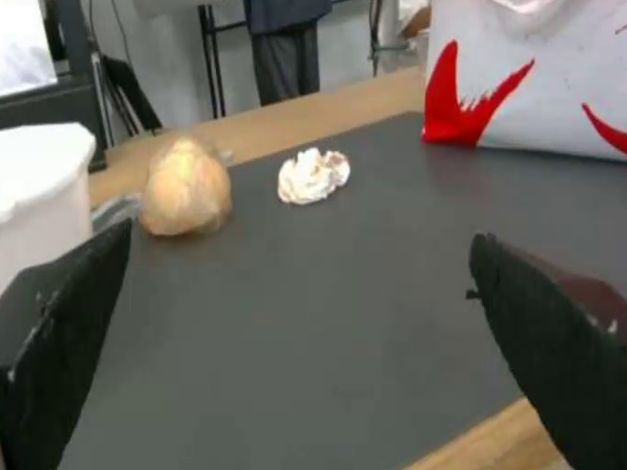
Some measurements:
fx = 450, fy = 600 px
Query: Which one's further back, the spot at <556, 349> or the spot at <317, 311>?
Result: spot at <317, 311>
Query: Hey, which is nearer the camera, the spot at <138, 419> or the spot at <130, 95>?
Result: spot at <138, 419>
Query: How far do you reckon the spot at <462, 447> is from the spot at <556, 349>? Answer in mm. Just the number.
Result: 102
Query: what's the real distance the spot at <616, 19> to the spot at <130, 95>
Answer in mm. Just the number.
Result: 2327
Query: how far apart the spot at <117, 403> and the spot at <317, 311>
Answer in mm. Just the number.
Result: 120
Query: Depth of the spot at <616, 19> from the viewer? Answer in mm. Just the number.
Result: 340
